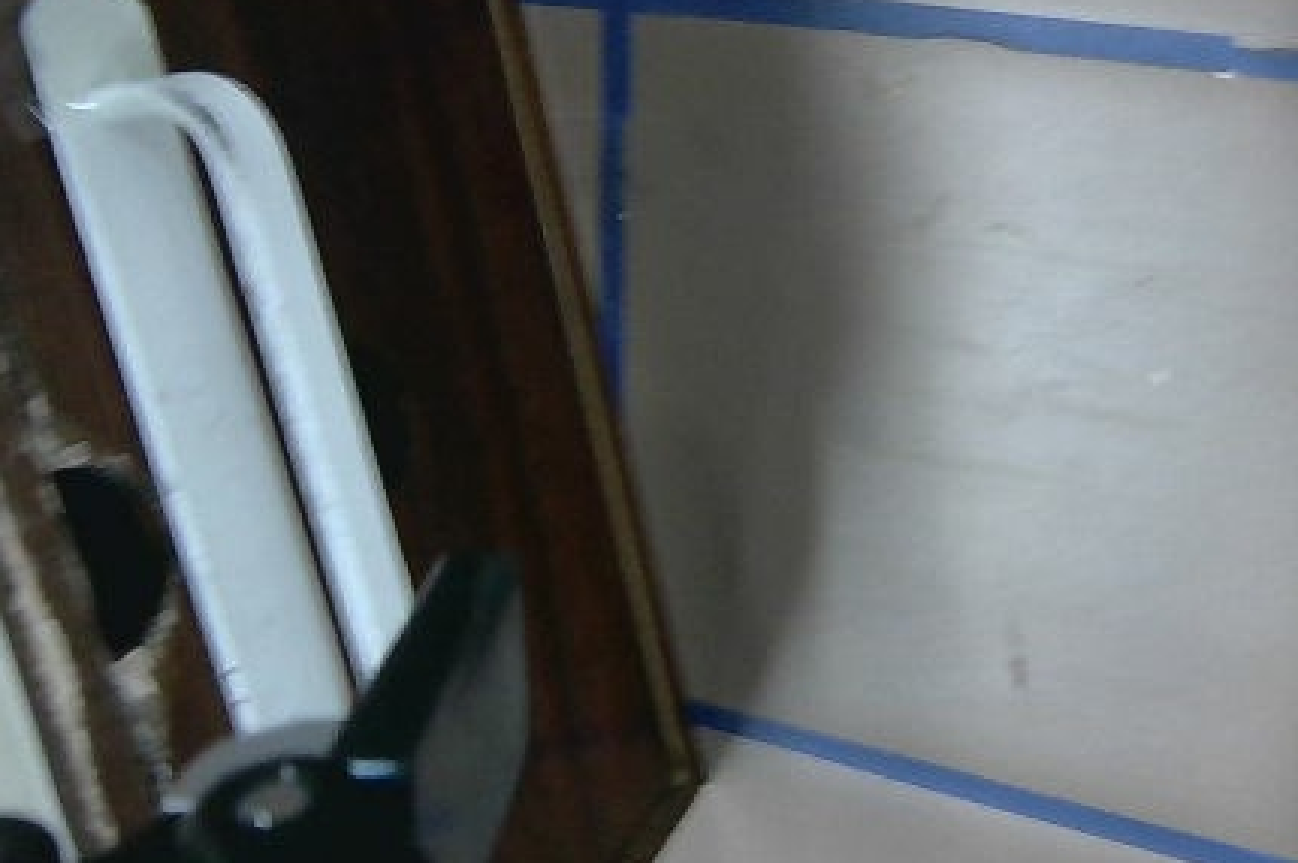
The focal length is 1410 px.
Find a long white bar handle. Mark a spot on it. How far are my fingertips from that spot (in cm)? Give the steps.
Where the fingertips would meet: at (941, 584), depth ≈ 15.9 cm
Long white bar handle: at (122, 119), depth ≈ 26.7 cm
Ahead = object depth - fingertip depth = 26.7 - 15.9 = 10.8 cm
Right of the fingertips ≈ -14.7 cm
Down from the fingertips ≈ -6.2 cm
Distance = √(ahead² + right² + down²) = √(10.8² + (-14.7)² + (-6.2)²) = 19.3 cm
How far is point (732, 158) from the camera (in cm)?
41.2
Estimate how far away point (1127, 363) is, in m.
0.388
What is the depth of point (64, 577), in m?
0.255
